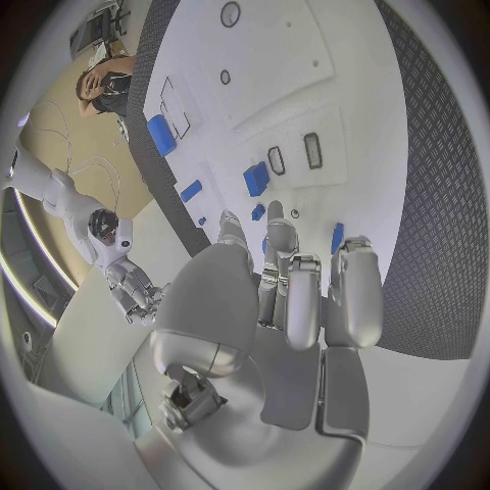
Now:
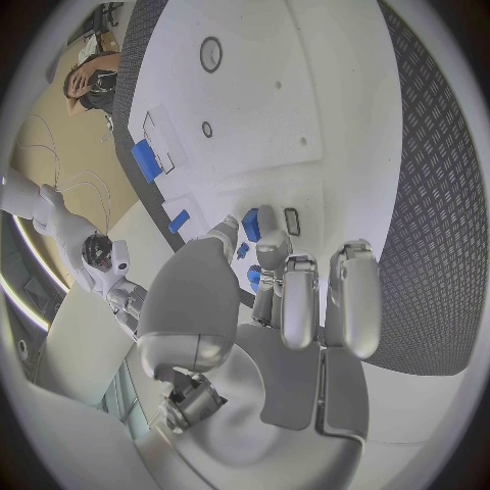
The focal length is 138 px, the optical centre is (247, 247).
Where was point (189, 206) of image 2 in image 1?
[202, 174]
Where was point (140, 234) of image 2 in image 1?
[151, 235]
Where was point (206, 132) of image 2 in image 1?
[224, 80]
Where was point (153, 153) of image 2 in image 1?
[168, 125]
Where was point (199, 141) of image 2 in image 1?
[216, 93]
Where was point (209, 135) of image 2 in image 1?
[227, 82]
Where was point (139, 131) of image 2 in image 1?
[154, 109]
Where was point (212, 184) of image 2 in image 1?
[228, 137]
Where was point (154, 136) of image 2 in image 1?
[171, 101]
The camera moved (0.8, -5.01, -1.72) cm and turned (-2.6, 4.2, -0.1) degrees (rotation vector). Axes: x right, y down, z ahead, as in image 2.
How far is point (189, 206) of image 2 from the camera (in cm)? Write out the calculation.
Same point in image 1: (202, 174)
Lens distortion: too large to triangulate
Depth ≈ 20.7 cm
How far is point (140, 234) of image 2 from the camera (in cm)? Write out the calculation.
Same point in image 1: (151, 235)
Lens distortion: too large to triangulate
Depth ≈ 119.8 cm
